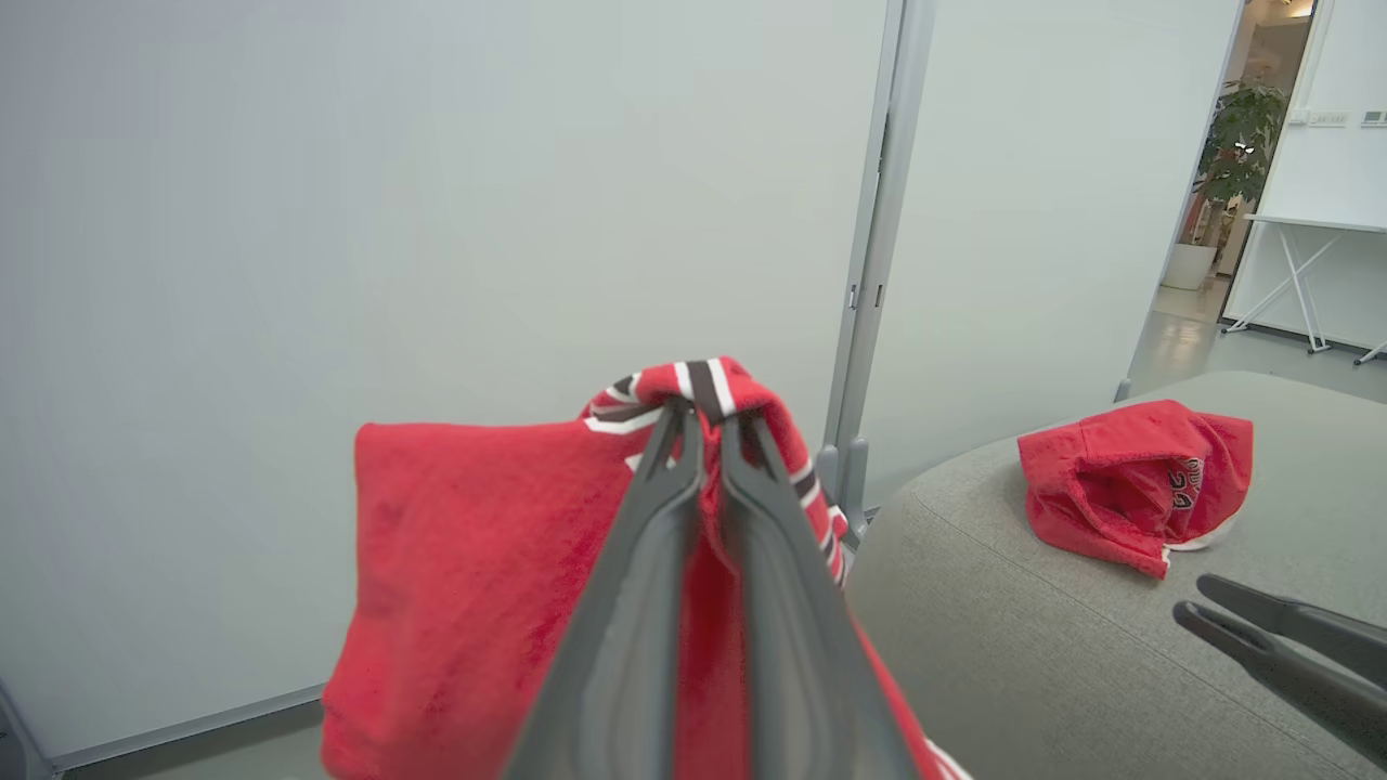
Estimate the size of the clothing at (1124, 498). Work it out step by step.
Actual size: about 13.8 cm
Edges: (1108, 559), (1150, 401)
Size in pixels = sqrt((1150 - 1108)^2 + (559 - 401)^2) = 163 px
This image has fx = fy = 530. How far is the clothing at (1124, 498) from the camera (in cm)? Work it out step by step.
Distance from the camera = focal length * actual size / size in pixels = 530 * 13.8 / 163 = 44.9 cm
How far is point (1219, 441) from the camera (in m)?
0.424
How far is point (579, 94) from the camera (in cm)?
49.6
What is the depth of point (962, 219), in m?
0.838
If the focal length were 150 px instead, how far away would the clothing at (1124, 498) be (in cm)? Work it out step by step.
Distance from the camera = focal length * actual size / size in pixels = 150 * 13.8 / 163 = 12.7 cm
